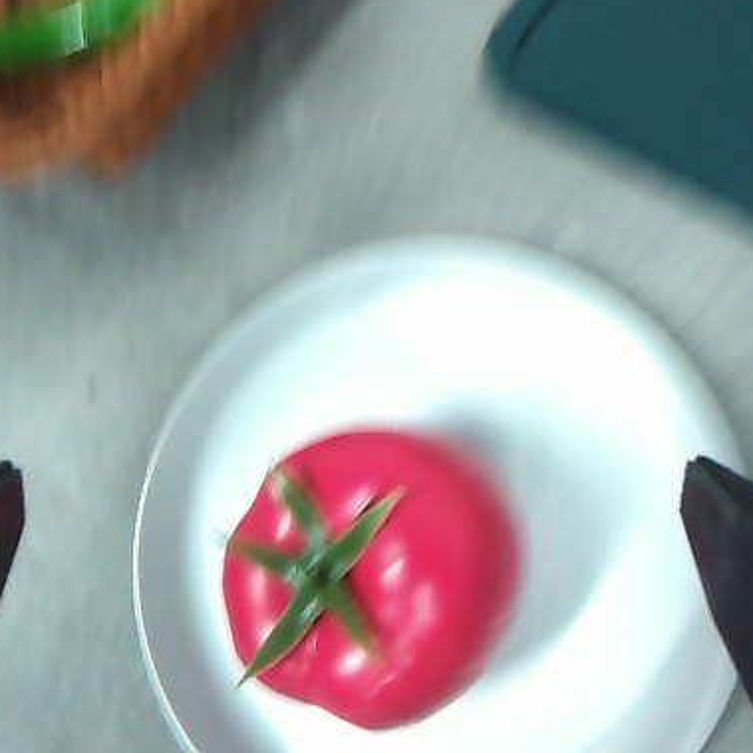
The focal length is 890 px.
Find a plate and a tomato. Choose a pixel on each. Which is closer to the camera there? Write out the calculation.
Plate: at (491, 344), depth ≈ 29.4 cm
Tomato: at (372, 559), depth ≈ 22.1 cm
Comparison: 22.1 < 29.4
Closer: tomato
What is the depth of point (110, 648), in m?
0.301
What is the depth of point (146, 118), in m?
0.357
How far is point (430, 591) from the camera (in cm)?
21.6
